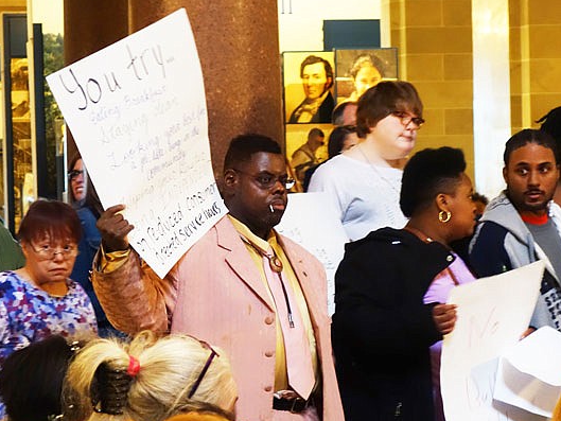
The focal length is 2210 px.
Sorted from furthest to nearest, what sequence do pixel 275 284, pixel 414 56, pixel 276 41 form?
pixel 414 56
pixel 276 41
pixel 275 284

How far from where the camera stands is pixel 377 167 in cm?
968

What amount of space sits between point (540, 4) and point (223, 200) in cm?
1349

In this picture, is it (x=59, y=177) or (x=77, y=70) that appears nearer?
(x=77, y=70)

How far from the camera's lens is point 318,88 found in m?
19.8

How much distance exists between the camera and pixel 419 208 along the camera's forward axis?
7891 mm

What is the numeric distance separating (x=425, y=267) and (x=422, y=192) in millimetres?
360

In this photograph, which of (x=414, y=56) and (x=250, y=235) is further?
(x=414, y=56)

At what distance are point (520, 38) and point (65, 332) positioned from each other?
13160 millimetres

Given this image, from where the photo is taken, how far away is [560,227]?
29.4 ft

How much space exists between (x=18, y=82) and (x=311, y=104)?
113 inches

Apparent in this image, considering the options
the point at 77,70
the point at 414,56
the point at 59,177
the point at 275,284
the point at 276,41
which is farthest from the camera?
the point at 414,56

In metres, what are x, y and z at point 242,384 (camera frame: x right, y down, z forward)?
(-0.12, 0.53, 6.71)

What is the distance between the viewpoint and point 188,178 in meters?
6.73

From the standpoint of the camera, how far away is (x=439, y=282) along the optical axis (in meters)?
7.73

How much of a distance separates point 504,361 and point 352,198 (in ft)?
7.34

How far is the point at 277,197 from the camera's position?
22.9 ft

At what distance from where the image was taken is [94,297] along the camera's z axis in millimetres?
9690

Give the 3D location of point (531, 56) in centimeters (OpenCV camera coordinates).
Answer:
(231, -141, 2025)

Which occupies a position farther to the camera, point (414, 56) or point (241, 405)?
point (414, 56)

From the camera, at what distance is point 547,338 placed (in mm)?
7459

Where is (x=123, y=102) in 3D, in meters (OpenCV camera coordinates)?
(-0.44, -0.30, 6.15)

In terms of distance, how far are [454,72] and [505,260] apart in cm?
1331
